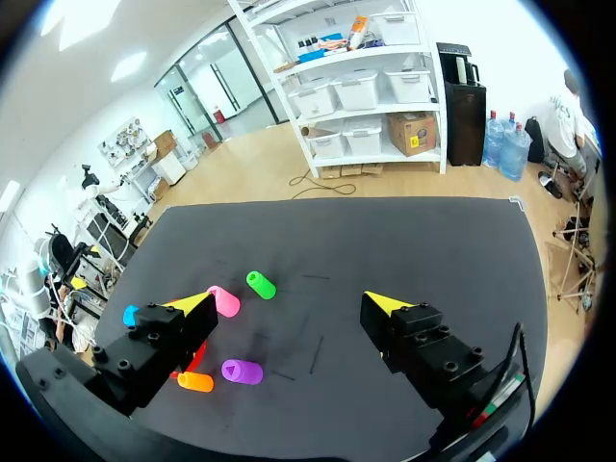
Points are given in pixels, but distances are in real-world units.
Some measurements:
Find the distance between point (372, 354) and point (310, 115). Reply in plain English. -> The direct distance between point (372, 354) and point (310, 115) works out to 1442mm.
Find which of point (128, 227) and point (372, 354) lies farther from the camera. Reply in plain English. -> Of the two, point (128, 227) and point (372, 354), the farther is point (128, 227).
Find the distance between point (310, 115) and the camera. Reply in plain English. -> Point (310, 115) sits 1295mm from the camera.
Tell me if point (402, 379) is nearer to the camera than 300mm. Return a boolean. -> True
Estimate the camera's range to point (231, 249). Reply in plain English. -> Relative to the camera, point (231, 249) sits at a depth of 430mm.
